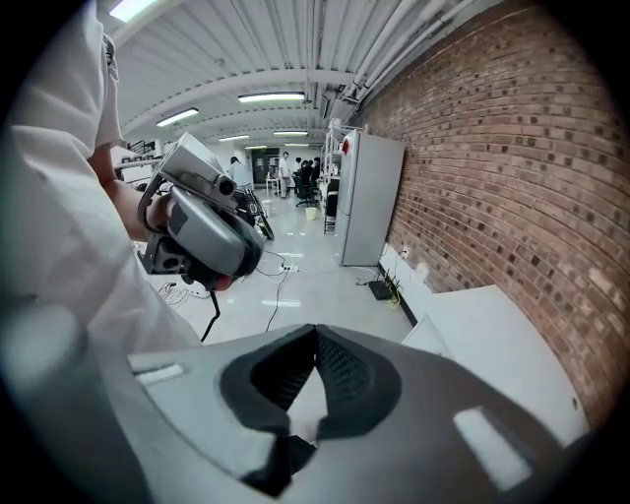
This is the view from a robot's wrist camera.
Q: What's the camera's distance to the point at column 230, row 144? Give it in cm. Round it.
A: 452 cm.
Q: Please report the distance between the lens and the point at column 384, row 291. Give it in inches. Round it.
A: 58 in.
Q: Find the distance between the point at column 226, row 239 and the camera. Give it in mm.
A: 85 mm.
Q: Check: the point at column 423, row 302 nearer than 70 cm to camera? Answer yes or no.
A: No.
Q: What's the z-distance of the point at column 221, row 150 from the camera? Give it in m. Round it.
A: 4.58 m.
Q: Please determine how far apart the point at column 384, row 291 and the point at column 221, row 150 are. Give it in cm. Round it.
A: 679 cm.
